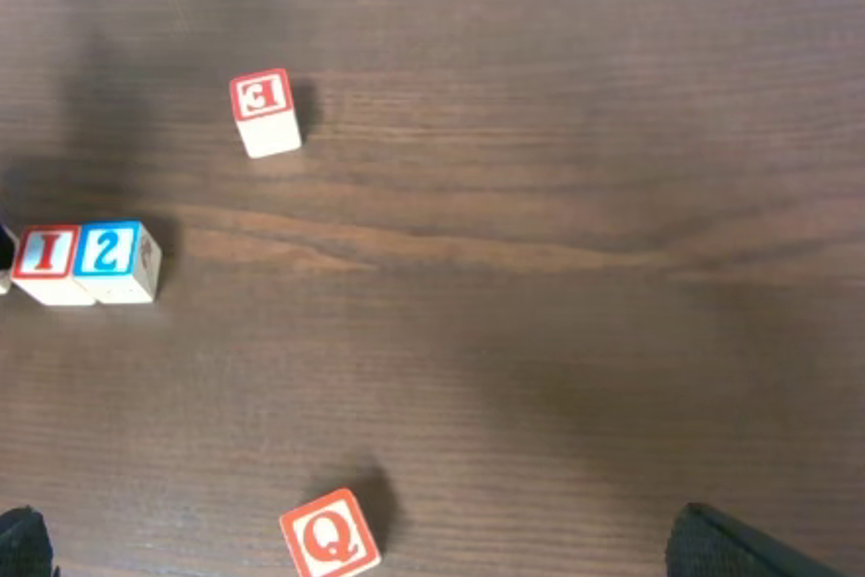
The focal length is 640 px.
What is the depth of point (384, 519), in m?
0.271
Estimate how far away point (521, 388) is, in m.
0.287
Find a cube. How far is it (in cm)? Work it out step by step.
Position in the image: (118, 251)
Edges: (77, 262), (159, 262)
Size in the image = 159 − 77 = 82 px
Actual size ≈ 3.8 cm
Depth = focal length × actual size / size in the image = 640 × 3.8 / 82 = 29.7 cm
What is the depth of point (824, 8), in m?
0.353
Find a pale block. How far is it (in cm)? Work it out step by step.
Position in the image: (49, 241)
Edges: (53, 225), (53, 306)
Size in the image = 306 − 225 = 81 px
Actual size ≈ 3.9 cm
Depth = focal length × actual size / size in the image = 640 × 3.9 / 81 = 30.8 cm
